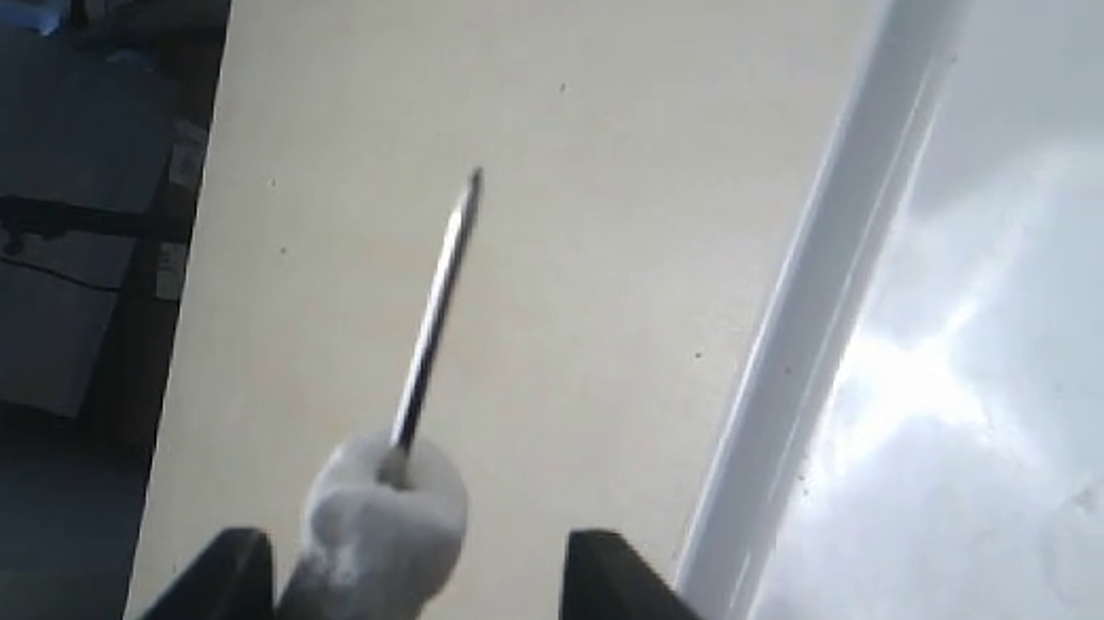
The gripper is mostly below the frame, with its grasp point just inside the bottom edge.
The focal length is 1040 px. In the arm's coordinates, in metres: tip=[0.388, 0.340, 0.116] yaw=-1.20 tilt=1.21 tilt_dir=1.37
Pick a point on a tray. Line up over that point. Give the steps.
Tray: pixel (895, 551)
Spot straight below the gripper: (420, 602)
Error right in the picture ~ -0.043 m (measured in the arm's xy plane; from this camera angle, the point appears right of the landing spot)
Error up in the picture ~ 0.004 m
Picture right, in the arm's axes = (cos(yaw), sin(yaw)) = (cos(-1.20), sin(-1.20)) = (0.362, -0.932)
Picture up, in the arm's axes = (-sin(yaw), cos(yaw)) = (0.932, 0.362)
Move = error right * picture right + error up * picture up = -0.043 * (0.362, -0.932) + 0.004 * (0.932, 0.362) = (-0.012, 0.042) m
Goal = tip + move = (0.388, 0.340) + (-0.012, 0.042) = (0.376, 0.382) m
Length of the move = sqrt((-0.012)**2 + 0.042**2) = 0.044 m
Lined up before the move (within 0.02 m)? 0.044 >= 0.02, so no
